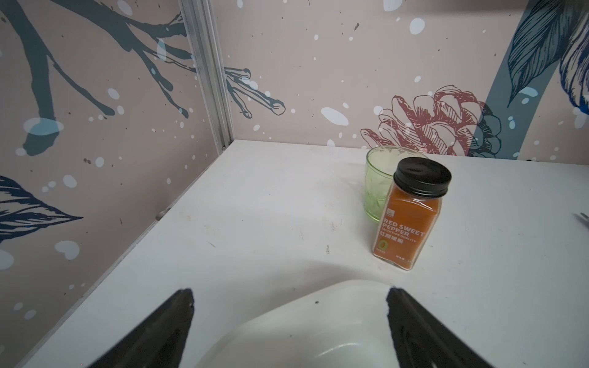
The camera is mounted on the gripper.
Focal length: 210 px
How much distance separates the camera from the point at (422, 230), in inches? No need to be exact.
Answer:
Estimated at 7 inches.
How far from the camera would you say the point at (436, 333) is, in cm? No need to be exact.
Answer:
It's roughly 7 centimeters from the lens.
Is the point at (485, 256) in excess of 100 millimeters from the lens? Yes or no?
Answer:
Yes
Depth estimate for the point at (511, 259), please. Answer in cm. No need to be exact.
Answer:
Around 23 centimeters.
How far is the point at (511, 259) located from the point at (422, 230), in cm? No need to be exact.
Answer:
My estimate is 14 centimeters.
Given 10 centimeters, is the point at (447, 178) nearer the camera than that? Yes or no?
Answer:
No
